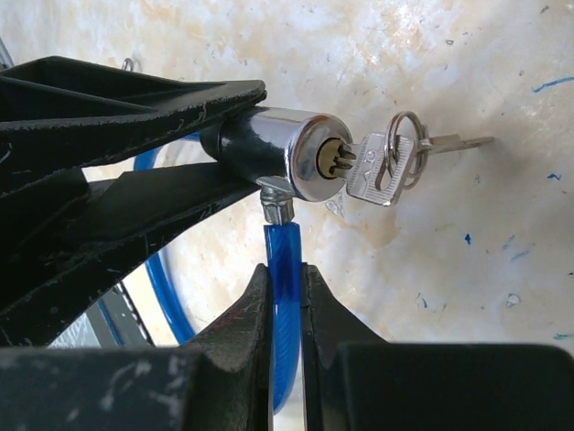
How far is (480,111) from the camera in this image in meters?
0.131

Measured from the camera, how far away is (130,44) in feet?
0.952

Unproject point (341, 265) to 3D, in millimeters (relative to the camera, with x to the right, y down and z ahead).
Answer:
(26, 24, 189)

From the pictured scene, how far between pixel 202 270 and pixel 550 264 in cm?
21.6

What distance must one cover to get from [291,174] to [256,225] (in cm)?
12.4

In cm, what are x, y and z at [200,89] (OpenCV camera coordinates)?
(-2.9, -4.3, 13.6)

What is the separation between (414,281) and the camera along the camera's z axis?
16.2 cm

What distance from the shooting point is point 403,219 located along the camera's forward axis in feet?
0.526

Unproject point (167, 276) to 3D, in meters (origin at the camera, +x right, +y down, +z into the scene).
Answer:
(-0.097, 0.049, 0.324)

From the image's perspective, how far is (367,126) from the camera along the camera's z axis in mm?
163

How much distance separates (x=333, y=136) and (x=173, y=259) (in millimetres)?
235

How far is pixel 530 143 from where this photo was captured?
0.122 meters

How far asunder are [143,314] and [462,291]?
1.031 feet

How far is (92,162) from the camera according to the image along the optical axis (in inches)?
4.25

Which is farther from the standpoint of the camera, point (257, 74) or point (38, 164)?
point (257, 74)

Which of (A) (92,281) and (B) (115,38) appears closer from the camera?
(A) (92,281)

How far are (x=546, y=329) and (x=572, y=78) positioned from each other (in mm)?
81

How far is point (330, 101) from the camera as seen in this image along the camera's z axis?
17.4cm

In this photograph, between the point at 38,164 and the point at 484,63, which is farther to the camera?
the point at 484,63

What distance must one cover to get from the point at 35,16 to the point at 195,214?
1.399 ft

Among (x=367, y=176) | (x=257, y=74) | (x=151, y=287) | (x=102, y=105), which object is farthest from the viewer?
(x=151, y=287)

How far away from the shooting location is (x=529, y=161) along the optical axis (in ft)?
0.404

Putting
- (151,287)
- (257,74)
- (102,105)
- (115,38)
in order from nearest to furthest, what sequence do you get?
(102,105), (257,74), (115,38), (151,287)
